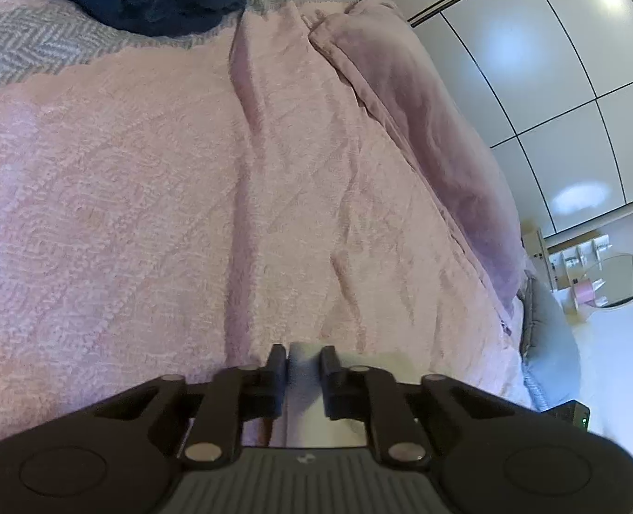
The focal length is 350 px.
(1) what depth is pixel (445, 420) at
(A) 7 centimeters (B) 5 centimeters
Solution: (A)
(2) Next: depth of pixel (513, 12) minus depth of pixel (267, 53).
(A) 187 centimeters (B) 98 centimeters (C) 51 centimeters
Solution: (B)
(3) For this image, is the camera closer to pixel (463, 305) or not, when compared with pixel (72, 250)?
(A) No (B) Yes
Solution: (A)
(4) Is pixel (250, 192) farther from the camera than pixel (325, 271)?
(A) Yes (B) No
Solution: (B)
(5) So how far is pixel (325, 271) from pixel (513, 12)?
(A) 410 centimeters (B) 198 centimeters
Solution: (B)
